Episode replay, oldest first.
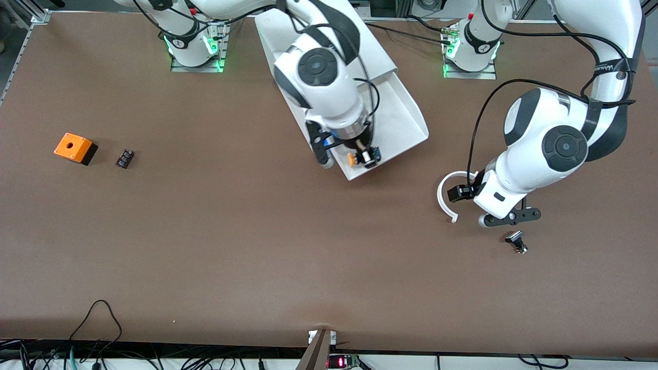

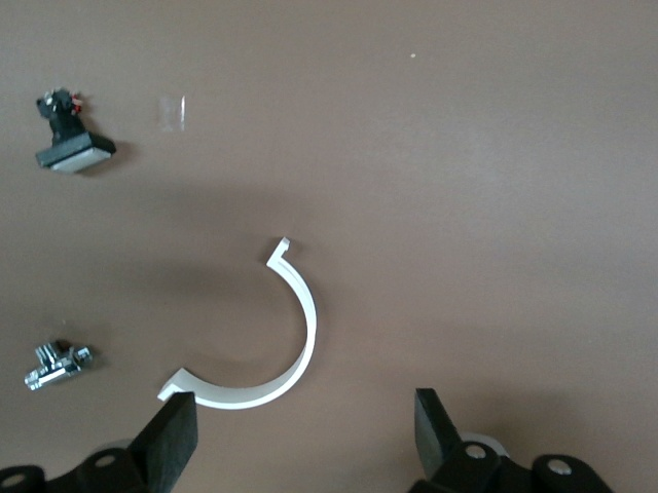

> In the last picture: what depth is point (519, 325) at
around 15.2in
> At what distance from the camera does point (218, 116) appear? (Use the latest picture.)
around 13.6in
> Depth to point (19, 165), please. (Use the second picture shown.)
around 13.8in
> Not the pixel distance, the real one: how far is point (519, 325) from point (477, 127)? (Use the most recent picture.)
around 7.6in
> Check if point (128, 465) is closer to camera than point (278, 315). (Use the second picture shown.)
yes
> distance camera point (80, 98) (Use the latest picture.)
around 13.4in
